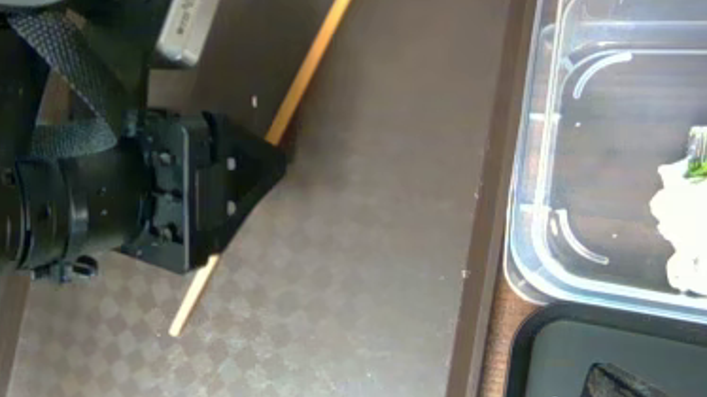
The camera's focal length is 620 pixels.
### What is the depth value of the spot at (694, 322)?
About 28.4 cm.

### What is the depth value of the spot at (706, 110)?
About 29.6 cm.

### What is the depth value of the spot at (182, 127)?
About 22.7 cm.

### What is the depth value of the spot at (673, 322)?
About 29.0 cm.

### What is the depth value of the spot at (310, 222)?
About 33.9 cm.

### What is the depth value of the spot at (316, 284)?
About 33.3 cm.

